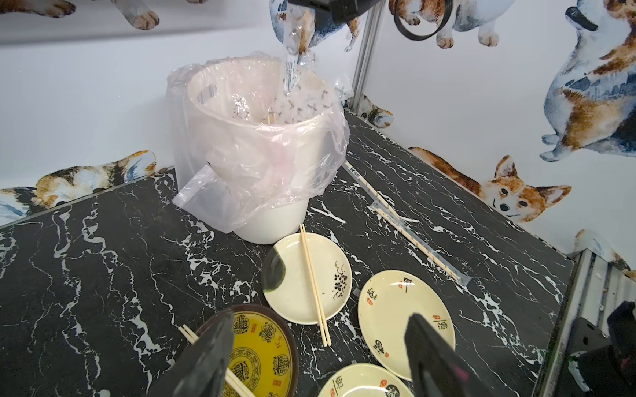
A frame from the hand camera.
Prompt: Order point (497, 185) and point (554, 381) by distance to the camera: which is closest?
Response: point (554, 381)

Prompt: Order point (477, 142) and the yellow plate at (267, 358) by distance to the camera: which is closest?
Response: yellow plate at (267, 358)

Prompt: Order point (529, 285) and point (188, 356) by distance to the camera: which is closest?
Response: point (188, 356)

